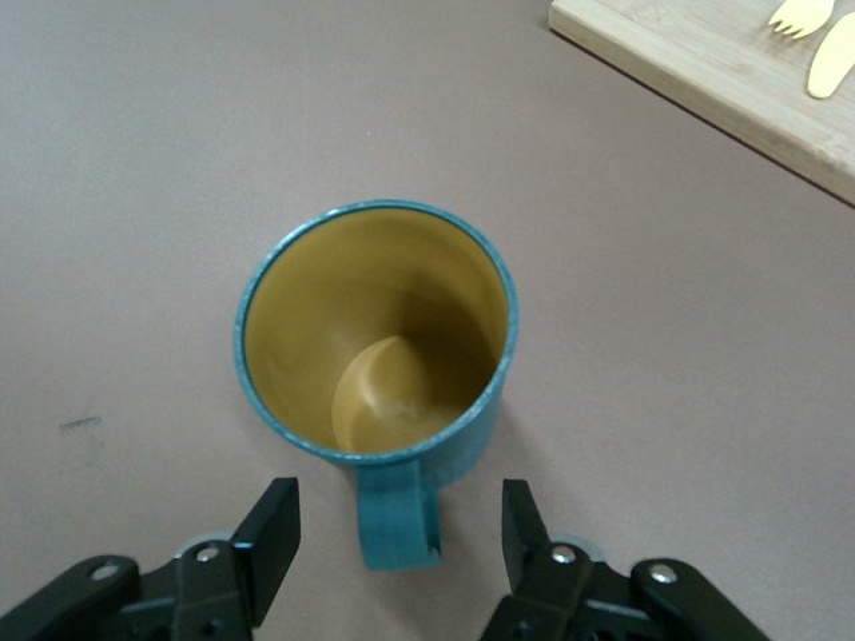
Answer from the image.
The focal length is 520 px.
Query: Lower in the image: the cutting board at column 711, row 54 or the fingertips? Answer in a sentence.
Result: The fingertips are lower in the image.
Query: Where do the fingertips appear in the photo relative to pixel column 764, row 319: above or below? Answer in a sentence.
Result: In the photo, the fingertips are below pixel column 764, row 319.
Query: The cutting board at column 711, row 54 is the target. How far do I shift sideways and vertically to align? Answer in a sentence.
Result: To center the cutting board on the tool axis, the gripper moves 17.3cm right and 20.8cm up.
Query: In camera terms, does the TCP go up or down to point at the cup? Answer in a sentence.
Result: In image space, the end effector points at the cup after moving up.
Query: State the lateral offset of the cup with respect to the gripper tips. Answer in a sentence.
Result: Relative to the jaws, the side-to-side position of the cup is 1.5cm left.
